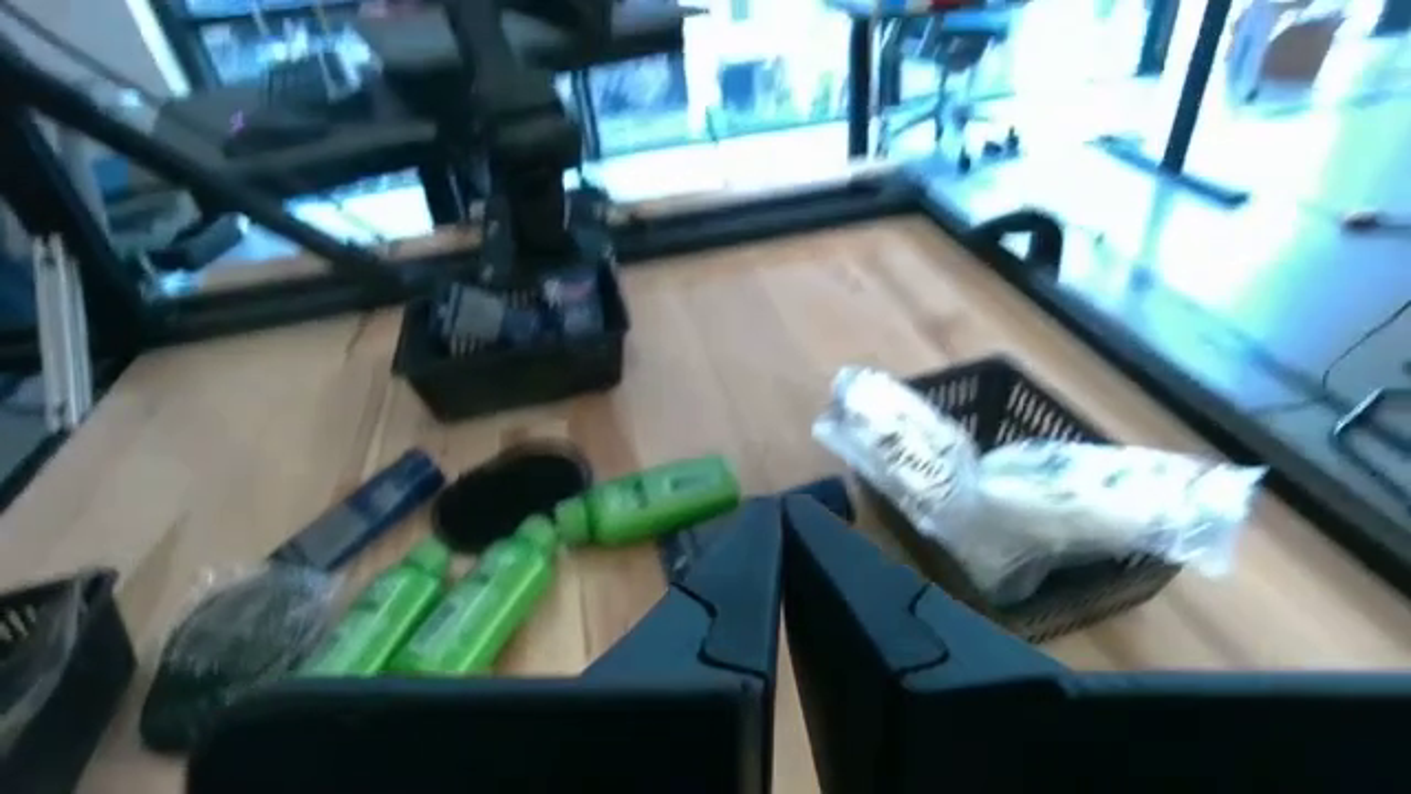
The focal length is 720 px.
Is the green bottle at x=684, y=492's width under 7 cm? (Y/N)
Y
